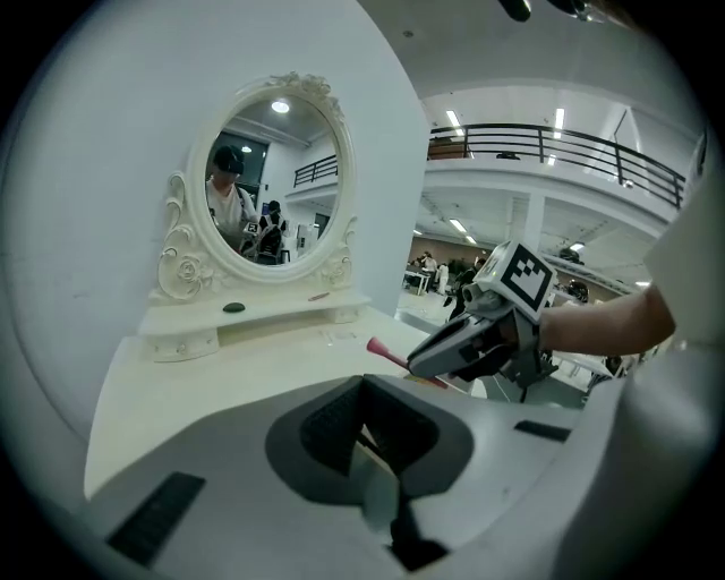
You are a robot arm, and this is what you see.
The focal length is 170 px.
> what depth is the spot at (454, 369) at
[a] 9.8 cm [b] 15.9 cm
b
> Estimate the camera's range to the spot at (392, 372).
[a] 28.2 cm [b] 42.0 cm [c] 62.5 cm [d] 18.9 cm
b
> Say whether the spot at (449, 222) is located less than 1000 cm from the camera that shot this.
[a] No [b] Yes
b
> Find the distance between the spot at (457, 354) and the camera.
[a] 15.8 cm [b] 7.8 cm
a
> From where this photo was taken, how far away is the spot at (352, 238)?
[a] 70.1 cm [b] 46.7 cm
a
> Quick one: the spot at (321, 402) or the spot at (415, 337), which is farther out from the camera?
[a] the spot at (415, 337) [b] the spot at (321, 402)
a
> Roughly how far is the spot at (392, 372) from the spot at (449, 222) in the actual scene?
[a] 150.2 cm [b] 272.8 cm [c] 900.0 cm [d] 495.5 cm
d
